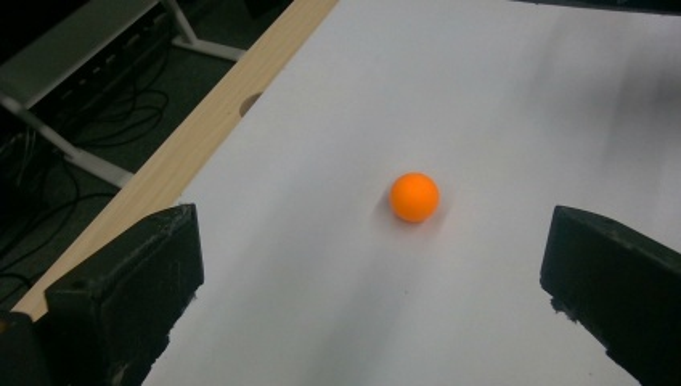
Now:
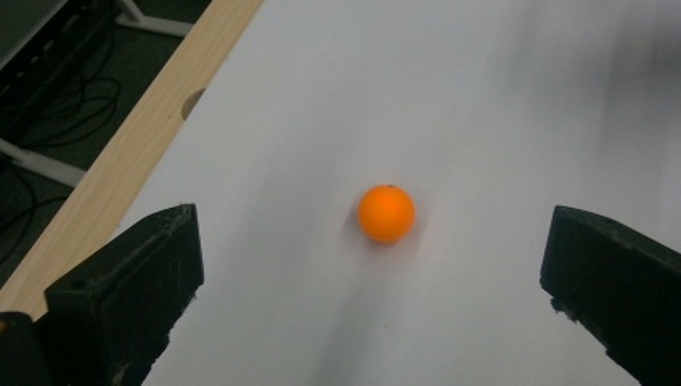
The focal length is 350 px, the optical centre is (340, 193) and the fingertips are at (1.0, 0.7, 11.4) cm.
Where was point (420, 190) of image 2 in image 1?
[444, 181]
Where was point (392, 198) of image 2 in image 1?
[421, 184]
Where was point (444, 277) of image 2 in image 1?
[460, 258]
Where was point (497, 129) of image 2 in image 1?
[514, 137]
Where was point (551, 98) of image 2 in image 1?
[564, 114]
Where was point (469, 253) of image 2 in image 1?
[484, 240]
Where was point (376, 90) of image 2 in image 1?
[412, 100]
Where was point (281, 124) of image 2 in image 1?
[327, 124]
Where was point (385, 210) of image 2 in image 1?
[414, 193]
